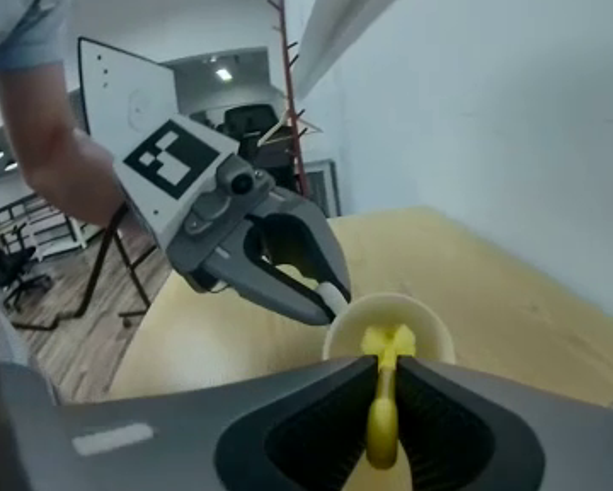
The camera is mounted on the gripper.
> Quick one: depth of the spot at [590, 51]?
About 128 millimetres from the camera.
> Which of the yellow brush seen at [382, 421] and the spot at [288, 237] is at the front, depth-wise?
The yellow brush seen at [382, 421], it seems.
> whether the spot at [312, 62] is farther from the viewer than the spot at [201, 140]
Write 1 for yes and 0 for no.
1
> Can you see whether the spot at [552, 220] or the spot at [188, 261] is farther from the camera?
The spot at [552, 220] is the farther one.
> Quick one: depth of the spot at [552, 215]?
Roughly 252 millimetres.
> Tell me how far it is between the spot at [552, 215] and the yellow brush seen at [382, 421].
About 374 millimetres, straight-line.
